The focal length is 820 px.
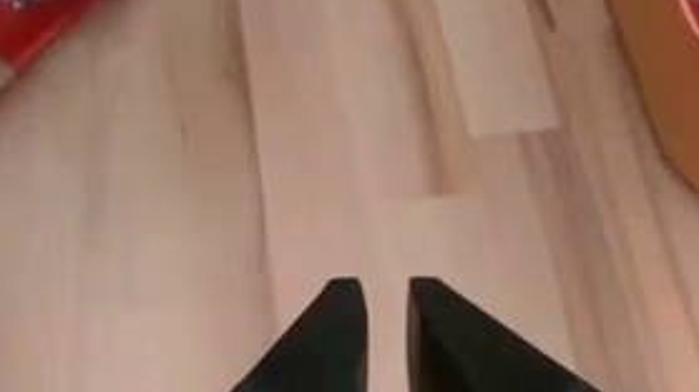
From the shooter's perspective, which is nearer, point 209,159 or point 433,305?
point 433,305

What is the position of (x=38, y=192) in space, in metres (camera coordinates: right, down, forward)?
(-0.130, -0.002, 0.336)

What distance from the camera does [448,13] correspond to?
385mm

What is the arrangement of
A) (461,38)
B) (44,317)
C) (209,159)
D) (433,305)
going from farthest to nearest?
(461,38), (209,159), (44,317), (433,305)

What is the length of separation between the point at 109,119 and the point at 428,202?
0.14 metres

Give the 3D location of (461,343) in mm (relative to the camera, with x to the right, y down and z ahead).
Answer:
(12, 15, 86)

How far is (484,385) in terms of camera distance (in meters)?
0.08

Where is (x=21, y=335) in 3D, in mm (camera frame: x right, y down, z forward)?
(-127, 54, 311)

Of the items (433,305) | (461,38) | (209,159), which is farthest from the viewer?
(461,38)

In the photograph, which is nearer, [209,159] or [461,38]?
[209,159]

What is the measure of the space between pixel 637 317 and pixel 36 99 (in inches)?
10.61

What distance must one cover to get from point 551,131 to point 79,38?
21.8cm

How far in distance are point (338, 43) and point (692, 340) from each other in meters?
0.20

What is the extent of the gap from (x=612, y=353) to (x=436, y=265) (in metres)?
0.07

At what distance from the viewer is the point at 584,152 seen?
1.171ft

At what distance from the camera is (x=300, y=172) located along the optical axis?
1.135ft

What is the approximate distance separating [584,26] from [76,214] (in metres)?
0.25

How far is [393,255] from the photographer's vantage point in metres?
0.33

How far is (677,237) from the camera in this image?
0.34 metres

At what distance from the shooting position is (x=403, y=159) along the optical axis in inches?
13.84

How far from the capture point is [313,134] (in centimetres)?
35.4

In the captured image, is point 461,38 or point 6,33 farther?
point 461,38

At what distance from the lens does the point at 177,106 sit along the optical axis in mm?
357
